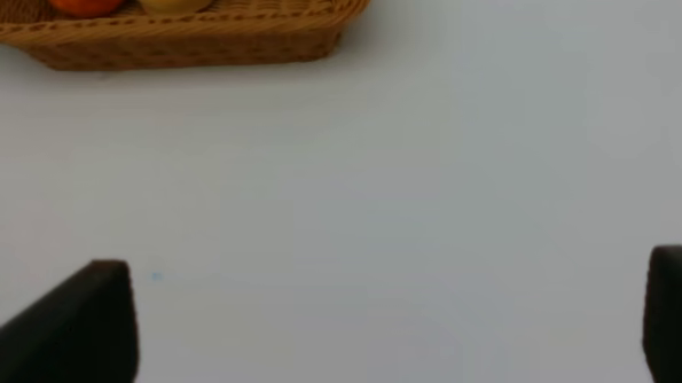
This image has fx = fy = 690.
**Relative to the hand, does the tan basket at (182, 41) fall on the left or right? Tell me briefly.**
Aligning the TCP with the tan basket at (182, 41) requires a shift to the left.

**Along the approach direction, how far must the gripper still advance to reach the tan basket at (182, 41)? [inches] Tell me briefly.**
Looking down the gripper's axis, the fingertips are behind the tan basket at (182, 41) by 15.2in.

